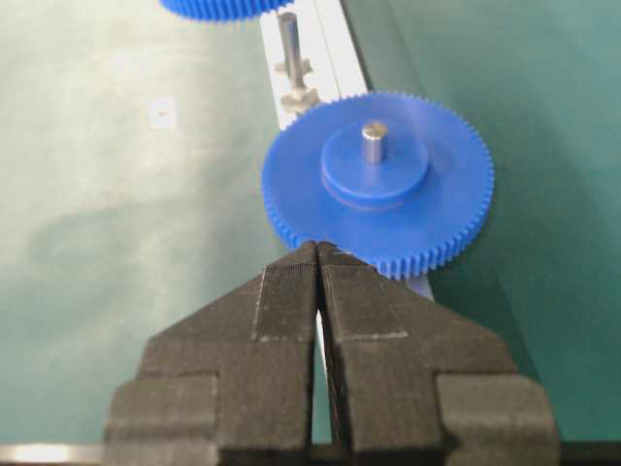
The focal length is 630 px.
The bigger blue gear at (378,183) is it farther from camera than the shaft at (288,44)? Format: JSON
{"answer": false}
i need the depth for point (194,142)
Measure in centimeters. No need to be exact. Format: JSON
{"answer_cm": 42}
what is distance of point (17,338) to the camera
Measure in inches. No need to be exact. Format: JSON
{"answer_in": 14}
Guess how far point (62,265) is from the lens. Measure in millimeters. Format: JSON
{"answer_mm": 370}
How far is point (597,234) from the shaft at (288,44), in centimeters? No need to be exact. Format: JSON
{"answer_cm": 21}
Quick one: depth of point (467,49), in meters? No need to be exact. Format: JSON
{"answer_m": 0.44}
